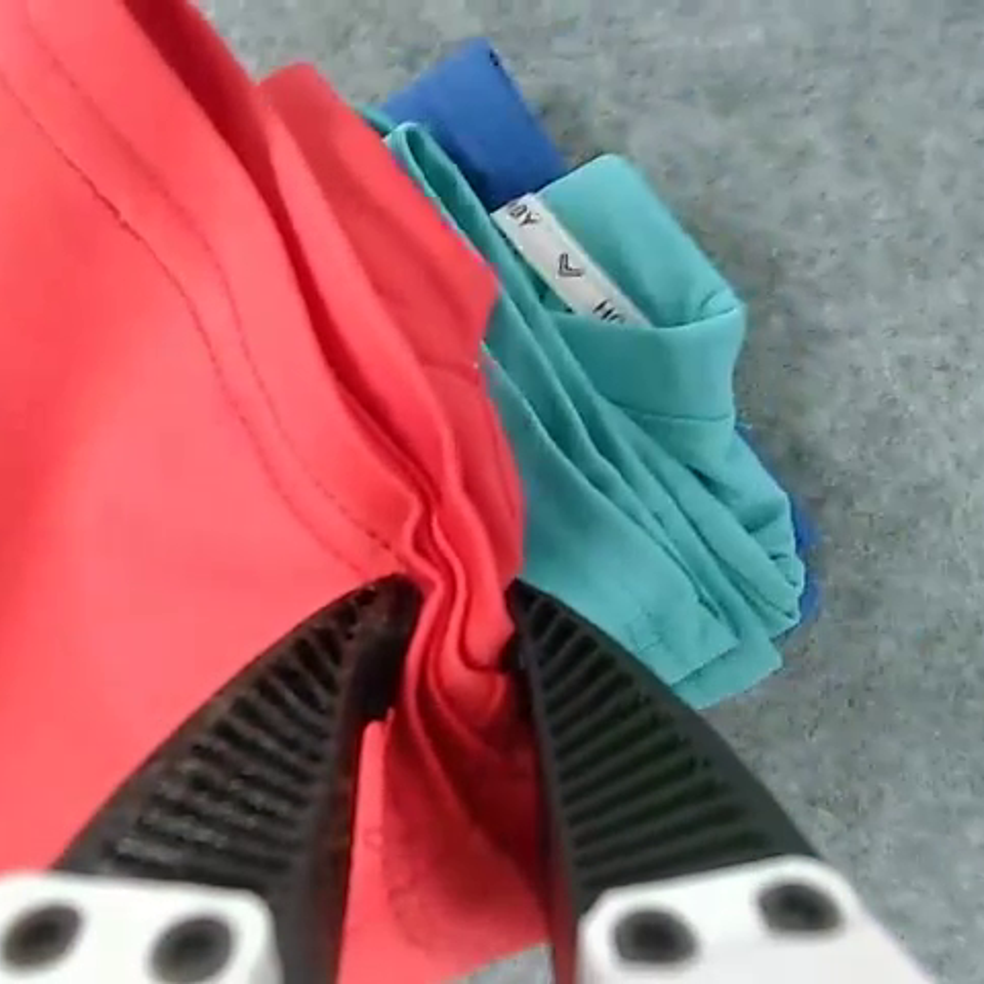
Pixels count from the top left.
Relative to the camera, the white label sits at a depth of 20cm.
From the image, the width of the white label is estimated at 1cm.
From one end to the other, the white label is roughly 3cm.
